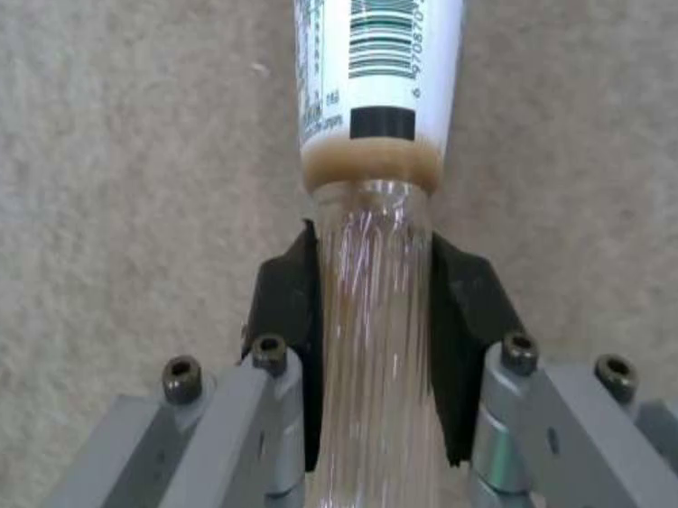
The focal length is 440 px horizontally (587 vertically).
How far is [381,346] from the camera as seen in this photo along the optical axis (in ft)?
0.356

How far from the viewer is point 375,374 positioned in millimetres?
108

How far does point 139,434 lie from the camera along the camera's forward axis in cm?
6.8

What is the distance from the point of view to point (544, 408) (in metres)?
0.076

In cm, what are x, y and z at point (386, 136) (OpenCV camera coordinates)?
(1.2, -2.2, 11.0)

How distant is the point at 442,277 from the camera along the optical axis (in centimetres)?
10.7

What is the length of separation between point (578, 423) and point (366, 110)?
69 millimetres

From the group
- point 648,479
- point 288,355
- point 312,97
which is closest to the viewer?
point 648,479

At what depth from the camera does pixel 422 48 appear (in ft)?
0.358

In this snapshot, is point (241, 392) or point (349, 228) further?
point (349, 228)

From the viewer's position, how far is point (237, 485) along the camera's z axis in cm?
6.2

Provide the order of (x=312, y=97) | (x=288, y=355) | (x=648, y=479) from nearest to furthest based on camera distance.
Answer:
1. (x=648, y=479)
2. (x=288, y=355)
3. (x=312, y=97)

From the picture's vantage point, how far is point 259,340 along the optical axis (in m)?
0.084

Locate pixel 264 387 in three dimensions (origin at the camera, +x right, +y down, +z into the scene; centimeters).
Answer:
(-1.2, 1.7, 7.4)

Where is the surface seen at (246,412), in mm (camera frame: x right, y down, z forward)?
(-14, 19, 68)

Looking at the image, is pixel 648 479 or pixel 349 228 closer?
pixel 648 479

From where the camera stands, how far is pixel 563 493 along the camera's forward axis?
0.230ft

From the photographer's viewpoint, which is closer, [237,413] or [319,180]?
[237,413]

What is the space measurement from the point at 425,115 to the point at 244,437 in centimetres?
7.6

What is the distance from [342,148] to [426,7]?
3.3 cm

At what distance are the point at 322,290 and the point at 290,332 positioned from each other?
2.7cm

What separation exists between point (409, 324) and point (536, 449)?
3.9 centimetres

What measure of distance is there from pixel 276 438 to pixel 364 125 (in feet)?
0.197
